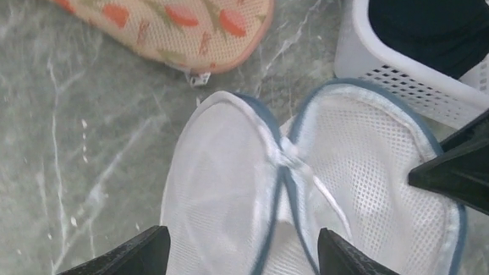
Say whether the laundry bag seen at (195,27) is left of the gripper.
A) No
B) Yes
B

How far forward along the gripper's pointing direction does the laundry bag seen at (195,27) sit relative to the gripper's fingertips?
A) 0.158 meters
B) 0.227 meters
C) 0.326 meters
B

